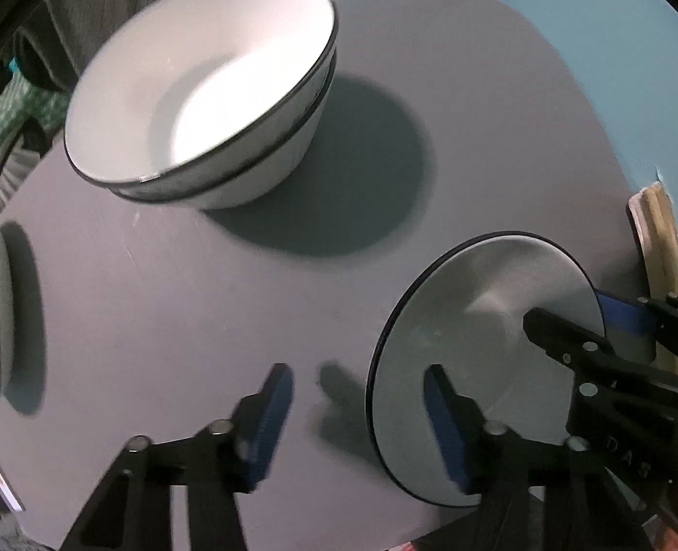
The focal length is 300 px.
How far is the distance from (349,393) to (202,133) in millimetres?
153

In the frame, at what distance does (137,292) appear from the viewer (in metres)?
0.143

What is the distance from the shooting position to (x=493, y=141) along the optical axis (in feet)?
0.497

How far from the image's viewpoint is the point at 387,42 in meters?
0.152

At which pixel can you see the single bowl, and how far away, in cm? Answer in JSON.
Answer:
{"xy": [479, 354], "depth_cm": 13.6}

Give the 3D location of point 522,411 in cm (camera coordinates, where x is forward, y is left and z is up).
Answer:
(12.1, -9.5, -7.0)

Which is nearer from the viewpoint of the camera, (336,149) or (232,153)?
(232,153)

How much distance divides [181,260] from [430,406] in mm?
138

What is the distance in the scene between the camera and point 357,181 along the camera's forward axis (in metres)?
0.148

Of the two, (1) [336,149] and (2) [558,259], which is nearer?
(2) [558,259]

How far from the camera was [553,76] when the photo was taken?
15.6cm

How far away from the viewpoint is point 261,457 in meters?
0.074

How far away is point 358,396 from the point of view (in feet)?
0.471

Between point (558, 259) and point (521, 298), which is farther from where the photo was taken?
point (521, 298)

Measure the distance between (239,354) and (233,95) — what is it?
0.137 metres

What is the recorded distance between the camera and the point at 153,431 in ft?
0.457

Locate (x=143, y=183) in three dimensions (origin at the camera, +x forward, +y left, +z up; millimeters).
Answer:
(64, 52, 25)

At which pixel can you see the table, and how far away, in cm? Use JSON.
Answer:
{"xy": [212, 306], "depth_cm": 14.4}

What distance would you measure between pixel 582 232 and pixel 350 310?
166 mm
